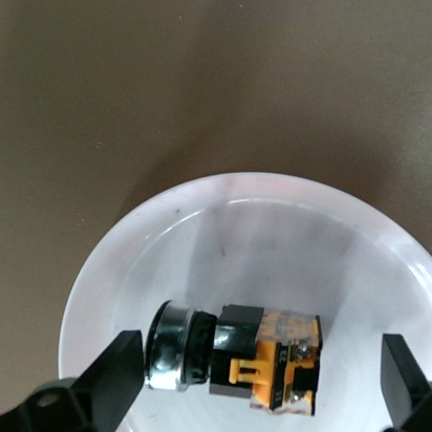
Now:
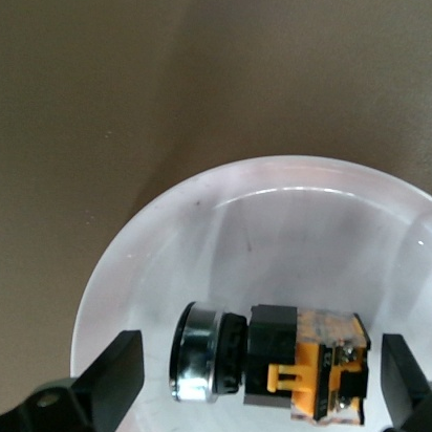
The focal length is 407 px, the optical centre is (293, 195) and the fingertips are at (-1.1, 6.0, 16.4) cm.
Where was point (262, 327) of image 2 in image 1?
[228, 325]
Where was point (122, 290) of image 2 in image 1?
[106, 290]
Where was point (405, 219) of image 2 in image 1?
[364, 234]
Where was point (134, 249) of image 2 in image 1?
[118, 251]
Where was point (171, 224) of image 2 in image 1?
[152, 230]
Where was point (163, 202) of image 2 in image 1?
[144, 210]
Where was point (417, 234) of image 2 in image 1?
[375, 247]
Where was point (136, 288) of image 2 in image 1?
[120, 288]
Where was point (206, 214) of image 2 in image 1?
[184, 221]
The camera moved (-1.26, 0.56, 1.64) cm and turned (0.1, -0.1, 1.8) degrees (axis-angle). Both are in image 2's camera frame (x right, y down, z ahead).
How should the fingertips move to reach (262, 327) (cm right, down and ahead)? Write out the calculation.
In image 1: (228, 325)
Lens distortion: small
Corrected for the turn = (228, 325) rotated by (-0.1, 0.1, -1.8) degrees = (233, 328)
Disparity in x = 233 - 262 = -29 px
Pixels from centre = 233 - 293 = -60 px
Depth = (focal length * move right - pixels from centre * move ahead) / disparity = (407 * (-1.26) - (-60) * 1.64) / (-29) = (-512.82 - (-98.4)) / (-29) = -414.42 / (-29) = 14.3 cm
Right of the camera = (x - centre x) * depth / focal length = (262 - 293) * 14.3 / 407 = -1.1 cm
Down from the camera = (y - centre y) * depth / focal length = (327 - 195) * 14.3 / 407 = 4.6 cm
From the fingertips = (right, down, depth) - fingertips = (-1.1, 4.6, 14.3) - (-1.1, 6.0, 16.4) = (0.0, -1.4, -2.1) cm
Would the fingertips close on that exact spot? maybe
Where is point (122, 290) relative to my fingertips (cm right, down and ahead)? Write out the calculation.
In image 1: (106, 290)
Lens distortion: small
Corrected for the turn = (106, 290) rotated by (-0.1, 0.1, -1.8) degrees = (110, 296)
Disparity in x = 110 - 122 = -12 px
Pixels from centre = 110 - 293 = -183 px
Depth = (focal length * move right - pixels from centre * move ahead) / disparity = (407 * (-1.26) - (-183) * 1.64) / (-12) = (-512.82 - (-300.12)) / (-12) = -212.7 / (-12) = 17.7 cm
Right of the camera = (x - centre x) * depth / focal length = (122 - 293) * 17.7 / 407 = -7.4 cm
Down from the camera = (y - centre y) * depth / focal length = (290 - 195) * 17.7 / 407 = 4.1 cm
From the fingertips = (right, down, depth) - fingertips = (-7.4, 4.1, 17.7) - (-1.1, 6.0, 16.4) = (-6.3, -1.9, 1.3) cm
Would the fingertips close on that exact spot? no
